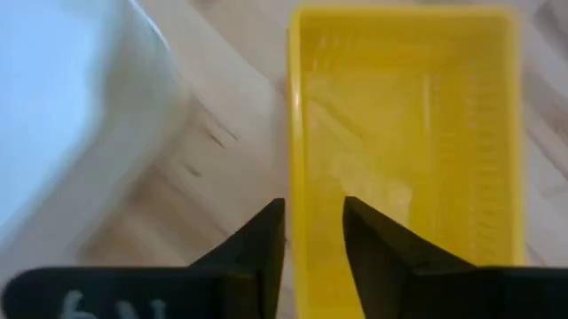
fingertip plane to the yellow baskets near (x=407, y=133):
10.1 cm
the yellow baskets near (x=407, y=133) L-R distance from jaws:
right by 7.7 cm
